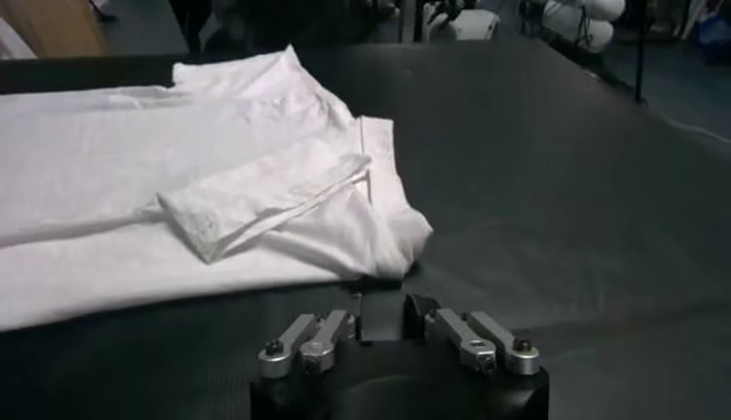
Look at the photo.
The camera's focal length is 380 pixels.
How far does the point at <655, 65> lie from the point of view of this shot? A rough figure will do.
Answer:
Estimated at 101 inches.
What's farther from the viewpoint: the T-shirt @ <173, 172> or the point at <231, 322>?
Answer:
The T-shirt @ <173, 172> is more distant.
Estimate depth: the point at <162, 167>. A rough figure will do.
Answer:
13 inches from the camera.
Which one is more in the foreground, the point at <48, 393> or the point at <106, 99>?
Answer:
The point at <48, 393>, I think.
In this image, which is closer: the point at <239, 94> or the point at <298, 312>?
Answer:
the point at <298, 312>
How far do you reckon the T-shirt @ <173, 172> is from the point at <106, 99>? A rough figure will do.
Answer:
The distance is about 7 inches.
